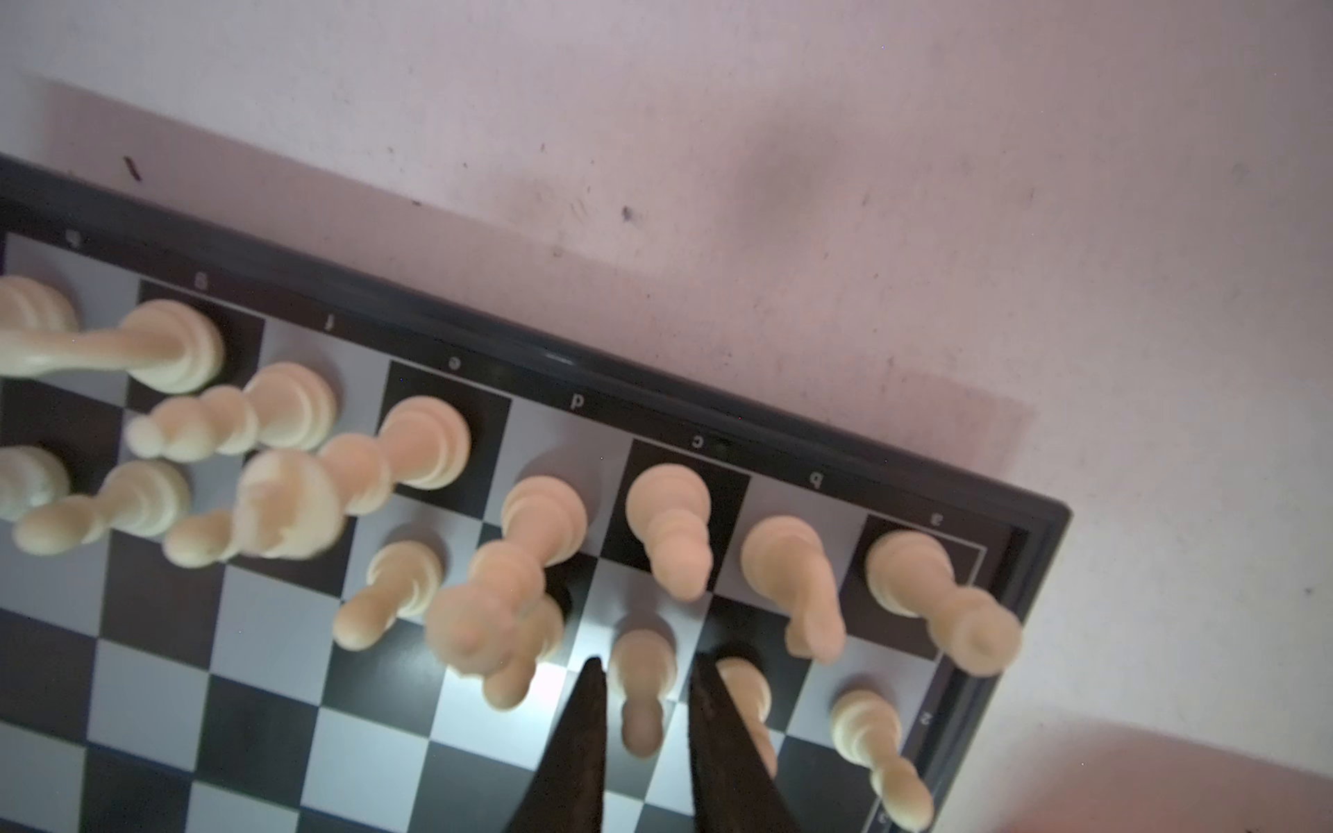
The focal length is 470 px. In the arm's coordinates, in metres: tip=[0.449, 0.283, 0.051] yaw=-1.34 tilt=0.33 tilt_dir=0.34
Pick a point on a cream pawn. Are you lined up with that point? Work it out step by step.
Cream pawn: pixel (643, 677)
Spot straight below the gripper: (638, 682)
Offset right in the image ≈ 0.001 m
Offset up in the image ≈ 0.000 m
Image right, in the arm's axes = (cos(yaw), sin(yaw)) = (cos(-1.34), sin(-1.34)) = (0.229, -0.973)
Image up, in the arm's axes = (-sin(yaw), cos(yaw)) = (0.973, 0.229)
Move = offset right · image right + offset up · image up = 0.001 · (0.229, -0.973) + 0.000 · (0.973, 0.229) = (0.000, -0.001) m
Target = tip + move = (0.449, 0.283) + (0.000, -0.001) = (0.449, 0.282) m
Length of the move = √(0.000² + (-0.001)²) = 0.001 m
Lined up (within 0.02 m)? 0.001 < 0.02, so yes
